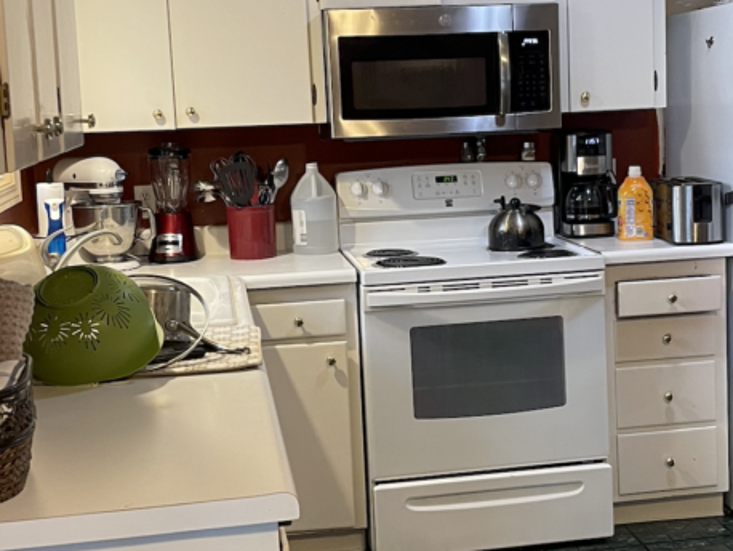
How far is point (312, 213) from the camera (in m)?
4.004
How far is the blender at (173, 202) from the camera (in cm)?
394.1
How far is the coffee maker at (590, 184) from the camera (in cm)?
416.0
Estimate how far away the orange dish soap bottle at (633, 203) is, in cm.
405.5
